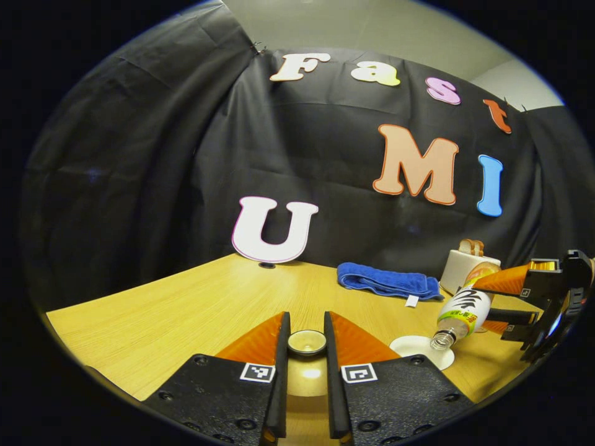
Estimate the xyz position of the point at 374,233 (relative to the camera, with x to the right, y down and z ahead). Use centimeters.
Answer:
(30.6, 4.8, 74.5)

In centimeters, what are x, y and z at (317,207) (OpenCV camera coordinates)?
(8.3, -7.2, 81.7)

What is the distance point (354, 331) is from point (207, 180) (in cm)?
81.1

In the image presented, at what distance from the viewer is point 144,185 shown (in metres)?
0.473

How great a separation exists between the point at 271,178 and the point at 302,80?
617 mm

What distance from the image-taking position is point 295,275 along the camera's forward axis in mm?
572

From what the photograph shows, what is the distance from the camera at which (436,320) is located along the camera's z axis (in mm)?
316

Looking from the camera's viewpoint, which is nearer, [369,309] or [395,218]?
[369,309]

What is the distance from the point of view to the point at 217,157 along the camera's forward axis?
76.4cm

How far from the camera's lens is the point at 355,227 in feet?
2.525

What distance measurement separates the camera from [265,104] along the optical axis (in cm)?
82.1

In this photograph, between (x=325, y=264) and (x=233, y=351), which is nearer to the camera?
(x=233, y=351)

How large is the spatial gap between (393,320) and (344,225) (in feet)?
1.654

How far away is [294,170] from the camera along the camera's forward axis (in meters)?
0.837

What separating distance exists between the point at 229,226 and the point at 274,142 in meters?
0.472

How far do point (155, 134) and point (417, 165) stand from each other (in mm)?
950

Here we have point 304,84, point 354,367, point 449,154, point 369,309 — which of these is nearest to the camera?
point 354,367

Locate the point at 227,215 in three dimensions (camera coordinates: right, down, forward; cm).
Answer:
(-29.7, -3.5, 80.0)

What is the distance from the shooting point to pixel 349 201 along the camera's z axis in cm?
76.7

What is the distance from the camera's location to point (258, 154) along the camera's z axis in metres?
0.841

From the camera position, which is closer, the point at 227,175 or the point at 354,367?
the point at 354,367

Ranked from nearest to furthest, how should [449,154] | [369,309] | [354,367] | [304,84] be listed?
1. [354,367]
2. [369,309]
3. [449,154]
4. [304,84]

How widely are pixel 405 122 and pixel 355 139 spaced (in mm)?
248
